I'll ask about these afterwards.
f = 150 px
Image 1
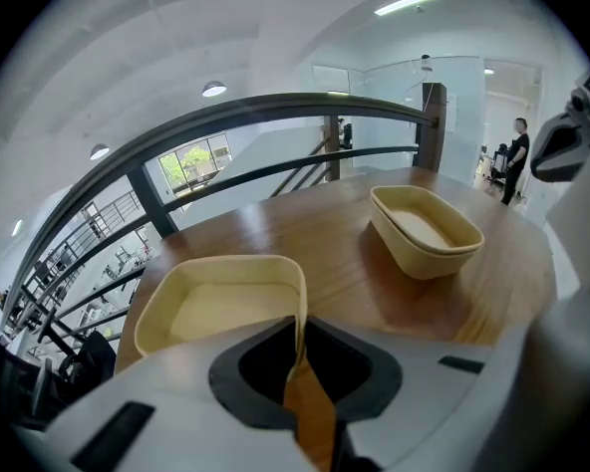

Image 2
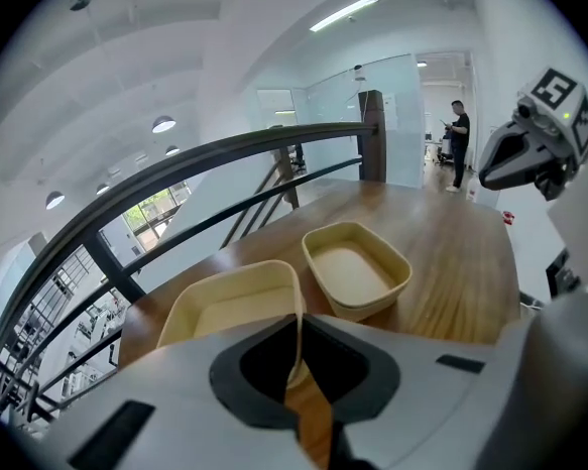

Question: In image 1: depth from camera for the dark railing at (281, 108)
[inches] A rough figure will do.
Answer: Around 16 inches.

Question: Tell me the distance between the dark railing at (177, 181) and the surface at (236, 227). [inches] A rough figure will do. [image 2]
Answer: The distance is about 70 inches.

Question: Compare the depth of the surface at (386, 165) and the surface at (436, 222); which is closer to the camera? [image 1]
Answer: The surface at (436, 222) is nearer.

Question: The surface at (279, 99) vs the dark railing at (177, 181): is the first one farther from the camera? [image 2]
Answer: yes

